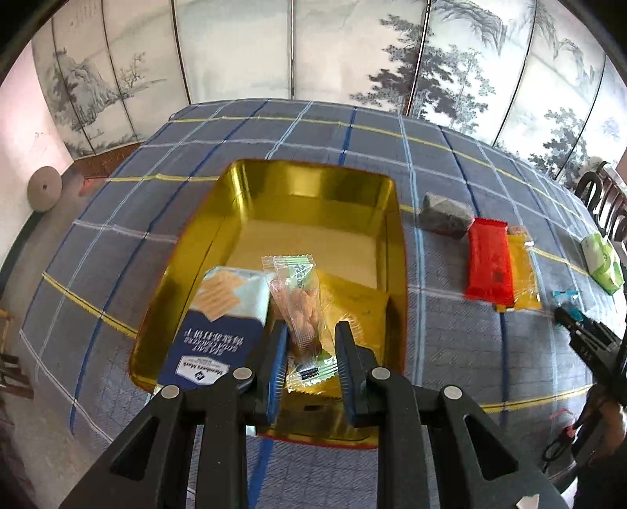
How far away from the viewer does the point at [420, 78] sit, in centimetres? Answer in JSON.
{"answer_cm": 64.9}
What's the length of the vector from the point at [181, 219] to the point at [420, 78], in centimetres? Answer in JSON.
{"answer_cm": 96.4}
The point at [342, 268] — depth, in centimetres? Answer in JSON.
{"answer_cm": 22.2}
What's the camera's distance to the point at [278, 213], in centimetres? Answer in JSON.
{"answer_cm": 25.6}
